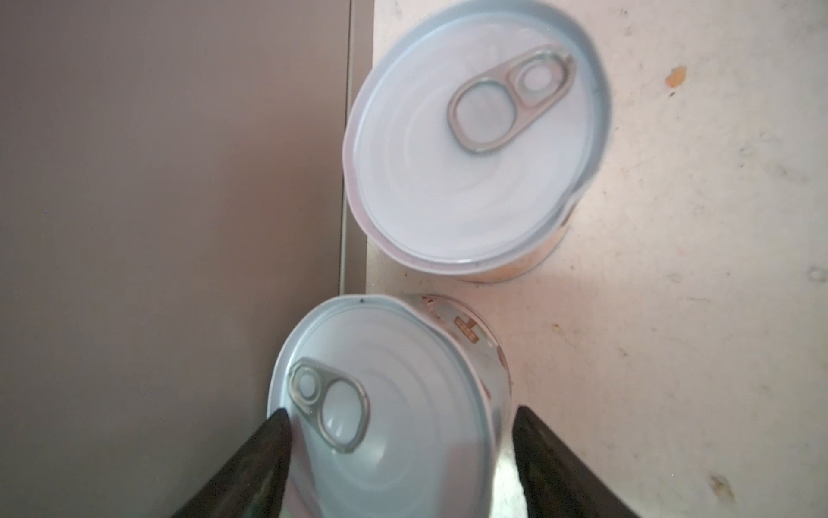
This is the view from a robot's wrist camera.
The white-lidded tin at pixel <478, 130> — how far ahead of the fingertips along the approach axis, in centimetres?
2.6
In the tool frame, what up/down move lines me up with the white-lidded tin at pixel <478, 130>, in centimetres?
8.1 up
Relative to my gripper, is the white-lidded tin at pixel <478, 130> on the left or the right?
right
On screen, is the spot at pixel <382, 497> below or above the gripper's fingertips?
below
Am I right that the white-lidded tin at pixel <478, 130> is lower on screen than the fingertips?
no
